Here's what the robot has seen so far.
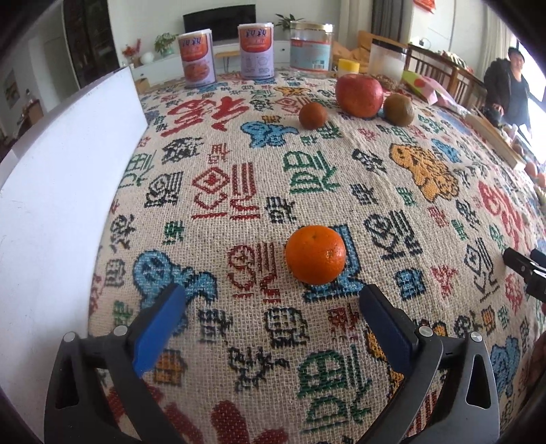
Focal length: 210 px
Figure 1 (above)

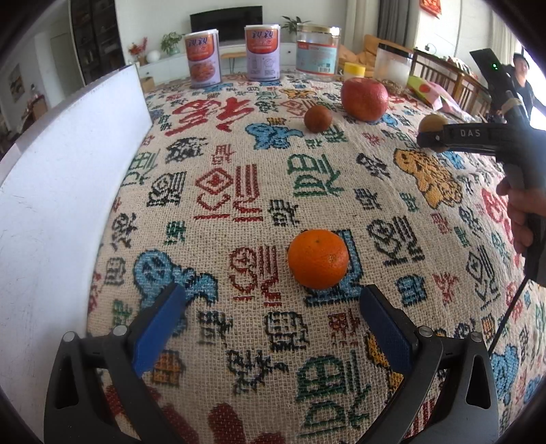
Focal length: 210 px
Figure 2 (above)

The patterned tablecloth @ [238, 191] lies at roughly 159 millimeters from the camera.
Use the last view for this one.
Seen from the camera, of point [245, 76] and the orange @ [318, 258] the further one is point [245, 76].
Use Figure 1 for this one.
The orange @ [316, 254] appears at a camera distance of 100 millimeters.
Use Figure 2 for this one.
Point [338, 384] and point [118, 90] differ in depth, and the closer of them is point [338, 384].
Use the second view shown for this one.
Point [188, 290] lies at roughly 113 millimeters from the camera.
